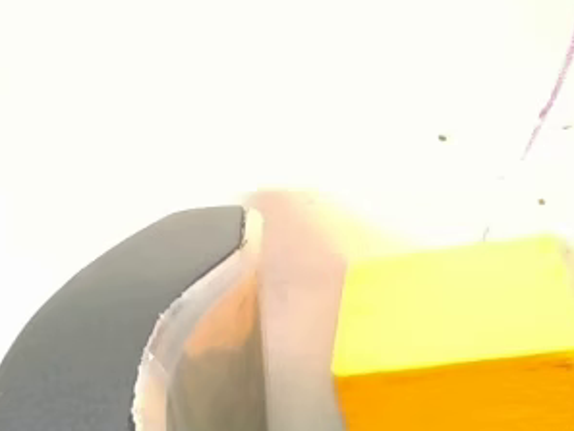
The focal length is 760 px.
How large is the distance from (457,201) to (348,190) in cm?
2.1

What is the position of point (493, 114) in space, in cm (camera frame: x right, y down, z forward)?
(3.8, -1.8, 14.3)

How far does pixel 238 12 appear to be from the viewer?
0.142 metres

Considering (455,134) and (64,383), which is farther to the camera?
(455,134)

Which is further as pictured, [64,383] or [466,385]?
[466,385]

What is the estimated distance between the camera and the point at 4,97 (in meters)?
0.156

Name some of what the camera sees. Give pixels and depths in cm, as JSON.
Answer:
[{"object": "desk", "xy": [26, 72], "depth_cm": 15.4}]

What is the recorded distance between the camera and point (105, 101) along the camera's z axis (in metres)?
0.153

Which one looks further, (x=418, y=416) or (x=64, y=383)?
(x=418, y=416)

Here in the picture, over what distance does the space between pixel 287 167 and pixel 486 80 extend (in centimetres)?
4.1

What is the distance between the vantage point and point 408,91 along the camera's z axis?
0.471 feet

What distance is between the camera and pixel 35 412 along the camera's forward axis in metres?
0.077

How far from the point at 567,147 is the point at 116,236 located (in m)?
0.094

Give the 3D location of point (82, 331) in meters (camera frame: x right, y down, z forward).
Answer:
(-0.024, 0.014, 0.087)

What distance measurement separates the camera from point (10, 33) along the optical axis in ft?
0.494

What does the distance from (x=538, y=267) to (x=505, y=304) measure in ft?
0.041

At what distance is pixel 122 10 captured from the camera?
0.146m

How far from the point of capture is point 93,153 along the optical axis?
158mm
